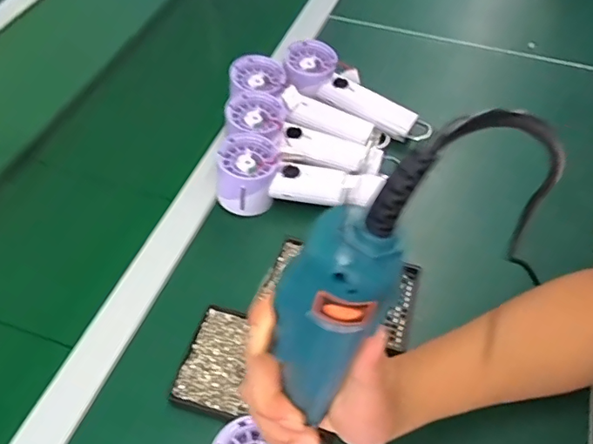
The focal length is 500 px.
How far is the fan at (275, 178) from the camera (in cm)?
53.3
